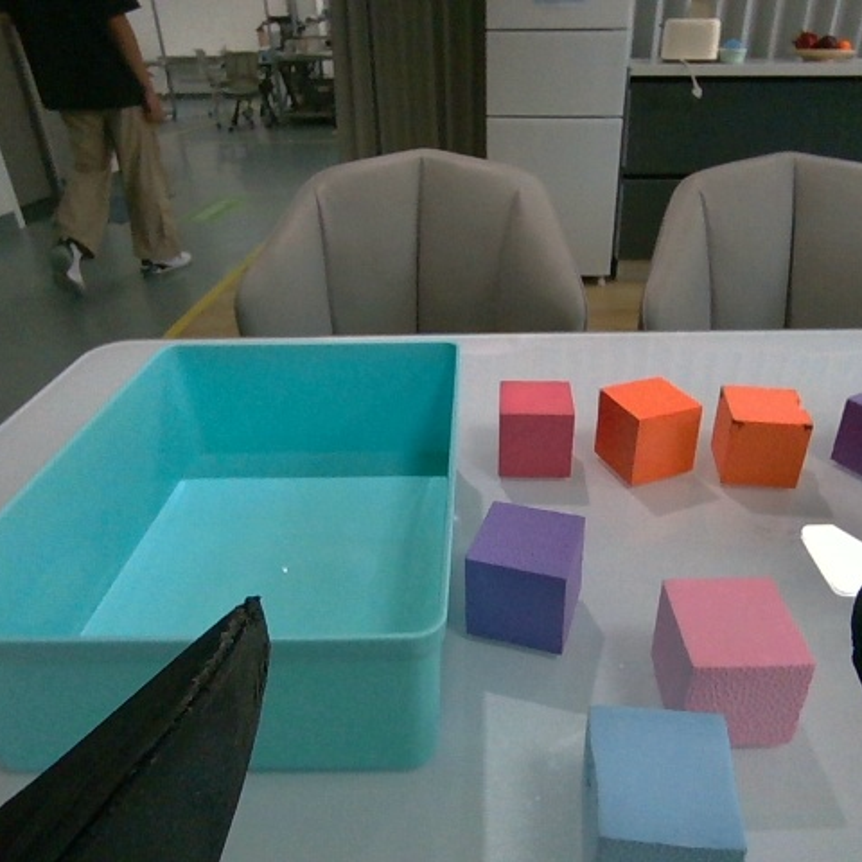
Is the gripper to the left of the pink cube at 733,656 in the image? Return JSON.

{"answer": true}

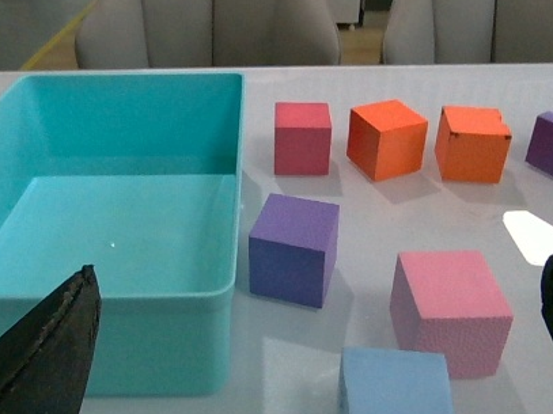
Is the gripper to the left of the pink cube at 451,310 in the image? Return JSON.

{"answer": true}

